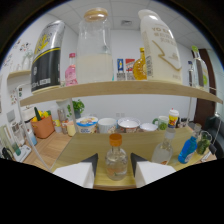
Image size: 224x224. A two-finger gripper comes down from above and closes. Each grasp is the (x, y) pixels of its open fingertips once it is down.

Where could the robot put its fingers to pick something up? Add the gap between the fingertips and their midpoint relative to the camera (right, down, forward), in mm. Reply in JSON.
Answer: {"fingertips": [[95, 159], [134, 146]], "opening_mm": 67, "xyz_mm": [7, 63, 124]}

